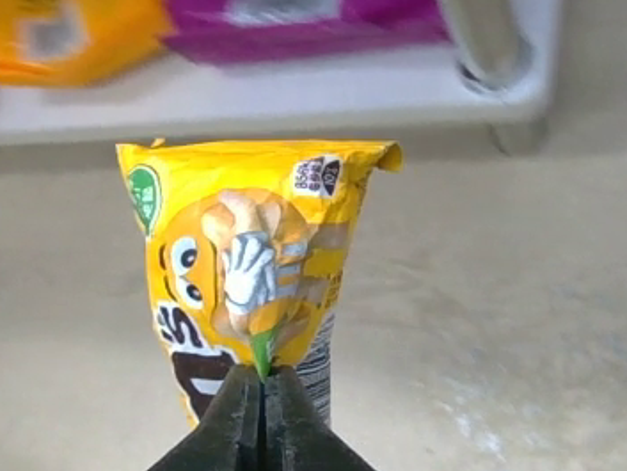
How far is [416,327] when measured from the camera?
0.368m

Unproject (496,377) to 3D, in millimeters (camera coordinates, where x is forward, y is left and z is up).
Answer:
(345, -81, -64)

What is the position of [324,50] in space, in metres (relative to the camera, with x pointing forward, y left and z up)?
(0.347, -0.004, 0.080)

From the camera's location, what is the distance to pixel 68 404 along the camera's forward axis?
1.421ft

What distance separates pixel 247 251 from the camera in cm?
13.6

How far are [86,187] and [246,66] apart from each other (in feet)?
0.537

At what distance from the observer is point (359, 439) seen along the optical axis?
0.359 m

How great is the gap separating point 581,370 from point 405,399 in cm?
7.8

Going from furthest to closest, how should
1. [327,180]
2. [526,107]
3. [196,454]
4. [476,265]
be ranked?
[476,265] → [526,107] → [327,180] → [196,454]

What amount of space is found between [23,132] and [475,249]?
0.846 feet

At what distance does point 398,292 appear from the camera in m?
0.378

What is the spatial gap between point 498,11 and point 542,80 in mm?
42

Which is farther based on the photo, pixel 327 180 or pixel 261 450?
pixel 327 180

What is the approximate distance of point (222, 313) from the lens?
138mm

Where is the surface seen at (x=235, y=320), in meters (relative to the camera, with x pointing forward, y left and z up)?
(0.137, 0.014, -0.015)

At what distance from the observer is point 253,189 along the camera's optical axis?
14.0 centimetres

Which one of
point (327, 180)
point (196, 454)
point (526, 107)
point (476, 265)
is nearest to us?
point (196, 454)

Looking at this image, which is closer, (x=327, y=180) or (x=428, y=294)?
(x=327, y=180)

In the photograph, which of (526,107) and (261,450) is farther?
(526,107)

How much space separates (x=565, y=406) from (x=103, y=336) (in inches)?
10.05

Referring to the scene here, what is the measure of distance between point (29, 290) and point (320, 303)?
0.379 m

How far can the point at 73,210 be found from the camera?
48.5cm

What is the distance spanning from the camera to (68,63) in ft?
1.270
